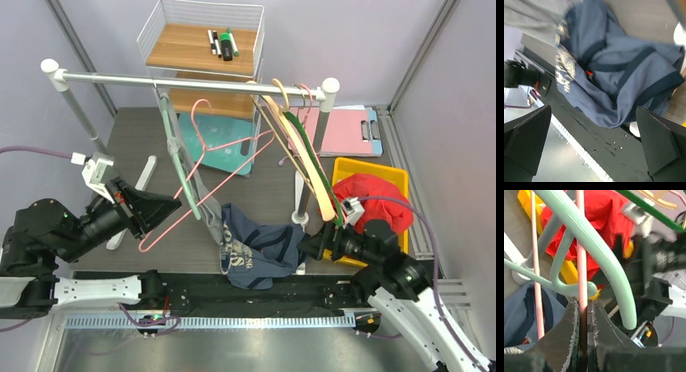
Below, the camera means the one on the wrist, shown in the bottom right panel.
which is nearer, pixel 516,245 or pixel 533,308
Pixel 533,308.

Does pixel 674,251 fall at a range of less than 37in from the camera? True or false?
True.

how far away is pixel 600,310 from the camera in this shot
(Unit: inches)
5.2in.

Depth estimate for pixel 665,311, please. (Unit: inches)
26.3in.

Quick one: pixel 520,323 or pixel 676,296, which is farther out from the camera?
Pixel 676,296.

